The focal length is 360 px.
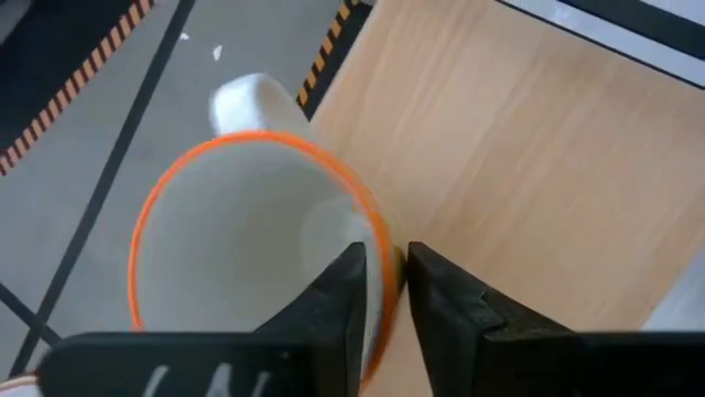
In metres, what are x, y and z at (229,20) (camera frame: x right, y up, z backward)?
(-0.477, 0.687, -1.341)

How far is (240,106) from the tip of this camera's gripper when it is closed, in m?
0.067

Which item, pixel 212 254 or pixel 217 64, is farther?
pixel 217 64

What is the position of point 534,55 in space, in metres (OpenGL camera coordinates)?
(0.088, 0.072, -0.173)

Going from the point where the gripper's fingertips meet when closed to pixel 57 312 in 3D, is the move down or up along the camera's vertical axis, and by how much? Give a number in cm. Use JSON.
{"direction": "down", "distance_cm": 46.9}

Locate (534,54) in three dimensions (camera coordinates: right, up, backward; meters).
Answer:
(0.088, 0.072, -0.173)

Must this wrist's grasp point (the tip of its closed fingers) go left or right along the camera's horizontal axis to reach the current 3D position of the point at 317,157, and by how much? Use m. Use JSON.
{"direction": "left", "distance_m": 0.021}

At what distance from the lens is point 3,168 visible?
1.648m

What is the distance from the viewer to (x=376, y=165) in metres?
0.193

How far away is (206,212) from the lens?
0.123m

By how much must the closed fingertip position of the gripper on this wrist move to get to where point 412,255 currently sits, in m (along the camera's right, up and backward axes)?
(0.005, 0.005, 0.012)

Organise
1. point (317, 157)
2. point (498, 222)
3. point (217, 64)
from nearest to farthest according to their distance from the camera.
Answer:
point (317, 157), point (498, 222), point (217, 64)

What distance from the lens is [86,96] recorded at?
5.010 ft

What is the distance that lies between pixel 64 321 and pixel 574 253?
6.606 ft

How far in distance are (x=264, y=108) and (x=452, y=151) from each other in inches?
4.13

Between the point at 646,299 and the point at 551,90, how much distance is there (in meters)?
0.106

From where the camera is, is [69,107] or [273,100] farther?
[69,107]

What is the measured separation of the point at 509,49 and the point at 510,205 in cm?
7.8

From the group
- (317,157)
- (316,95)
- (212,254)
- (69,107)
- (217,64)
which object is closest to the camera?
(317,157)

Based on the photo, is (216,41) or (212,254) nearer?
(212,254)

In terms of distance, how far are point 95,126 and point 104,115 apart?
0.213 feet

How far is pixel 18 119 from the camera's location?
1625 mm

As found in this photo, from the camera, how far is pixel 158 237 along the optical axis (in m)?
0.114

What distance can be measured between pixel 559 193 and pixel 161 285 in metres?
0.173

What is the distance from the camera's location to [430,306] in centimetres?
8.2

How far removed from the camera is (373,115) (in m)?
0.194

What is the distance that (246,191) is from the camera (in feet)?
0.424
